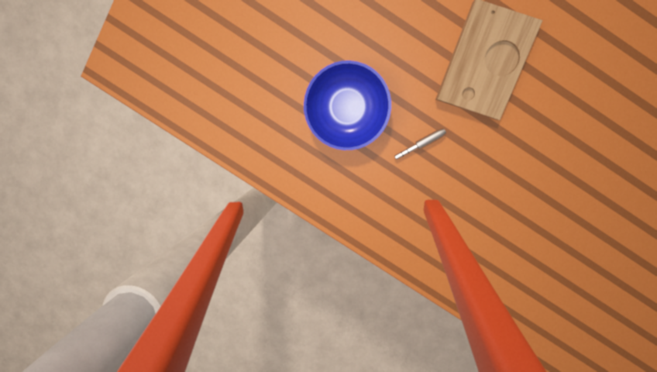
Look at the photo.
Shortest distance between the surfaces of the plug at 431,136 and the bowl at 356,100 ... 3.7 centimetres
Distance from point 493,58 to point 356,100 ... 16.0 centimetres
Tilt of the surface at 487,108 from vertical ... 90°
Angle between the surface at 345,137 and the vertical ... 46°
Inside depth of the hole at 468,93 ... 0.4 centimetres
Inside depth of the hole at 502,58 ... 0.5 centimetres
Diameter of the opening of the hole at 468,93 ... 1.5 centimetres
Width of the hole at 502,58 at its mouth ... 3.8 centimetres
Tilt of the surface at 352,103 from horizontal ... 0°
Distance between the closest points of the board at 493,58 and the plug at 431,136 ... 2.8 centimetres
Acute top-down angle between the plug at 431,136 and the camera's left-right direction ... 30°
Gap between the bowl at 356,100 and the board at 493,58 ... 5.6 centimetres
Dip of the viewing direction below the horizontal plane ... 77°
